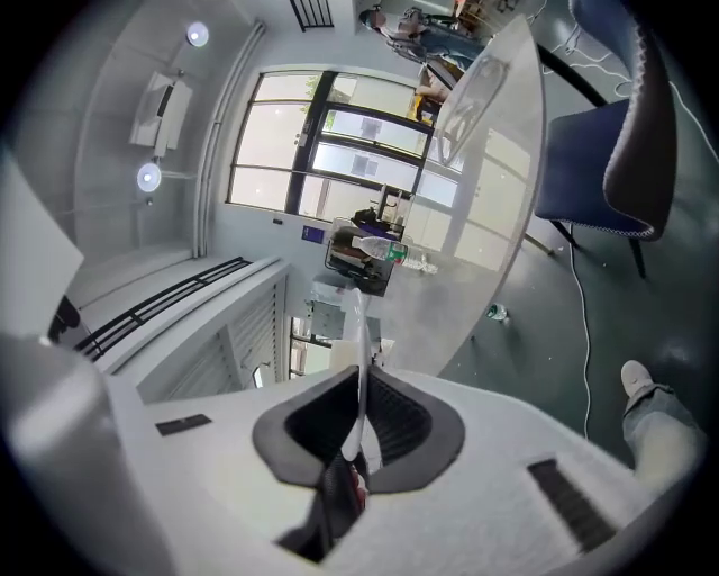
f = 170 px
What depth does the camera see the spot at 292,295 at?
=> 415.2 cm
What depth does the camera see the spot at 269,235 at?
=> 363.5 cm
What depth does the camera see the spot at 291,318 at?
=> 480.4 cm
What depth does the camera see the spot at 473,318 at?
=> 27.2 cm
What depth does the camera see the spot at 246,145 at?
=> 309.9 cm
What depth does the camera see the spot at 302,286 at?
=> 405.2 cm
